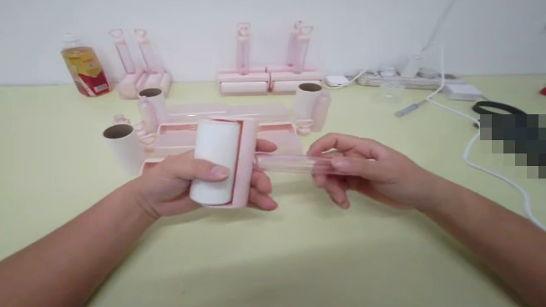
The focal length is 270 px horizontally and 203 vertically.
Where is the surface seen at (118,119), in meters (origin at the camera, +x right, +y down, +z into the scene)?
(-0.221, -0.063, 0.355)

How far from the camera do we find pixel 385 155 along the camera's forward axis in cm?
30.8

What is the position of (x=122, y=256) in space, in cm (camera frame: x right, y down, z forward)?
(-15.0, 13.5, 27.3)

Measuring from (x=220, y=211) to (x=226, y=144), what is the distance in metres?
0.146

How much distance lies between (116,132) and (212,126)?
0.565 feet

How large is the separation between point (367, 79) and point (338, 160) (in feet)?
1.641

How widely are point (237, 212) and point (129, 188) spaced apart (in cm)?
14.2

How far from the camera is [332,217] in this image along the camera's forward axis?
375 millimetres

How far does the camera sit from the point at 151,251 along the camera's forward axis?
0.308 m

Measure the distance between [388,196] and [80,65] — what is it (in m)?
0.651

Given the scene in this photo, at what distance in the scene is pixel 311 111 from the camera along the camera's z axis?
49.1cm

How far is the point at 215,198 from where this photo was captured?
26.5 cm

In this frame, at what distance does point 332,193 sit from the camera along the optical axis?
314mm

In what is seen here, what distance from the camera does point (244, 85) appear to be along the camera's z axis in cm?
59.3

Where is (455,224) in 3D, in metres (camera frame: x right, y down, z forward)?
(0.170, 0.085, 0.318)

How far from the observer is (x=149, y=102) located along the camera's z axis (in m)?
0.406

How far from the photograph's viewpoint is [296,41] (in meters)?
0.558
